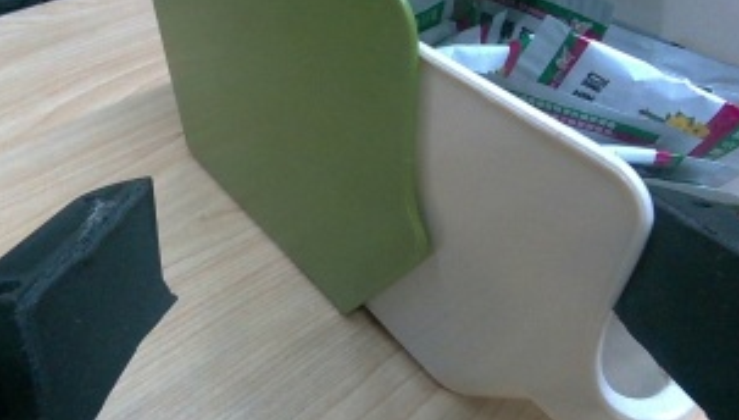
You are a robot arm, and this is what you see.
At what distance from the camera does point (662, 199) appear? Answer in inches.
The camera is 3 in from point (662, 199).
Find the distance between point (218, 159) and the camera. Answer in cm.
Depth: 22 cm.
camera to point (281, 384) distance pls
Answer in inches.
Point (281, 384) sits about 7 in away.
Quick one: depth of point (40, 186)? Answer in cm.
Depth: 23 cm.
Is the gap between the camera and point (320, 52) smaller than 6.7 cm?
No
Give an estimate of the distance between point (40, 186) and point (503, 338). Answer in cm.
Somewhere around 21 cm.
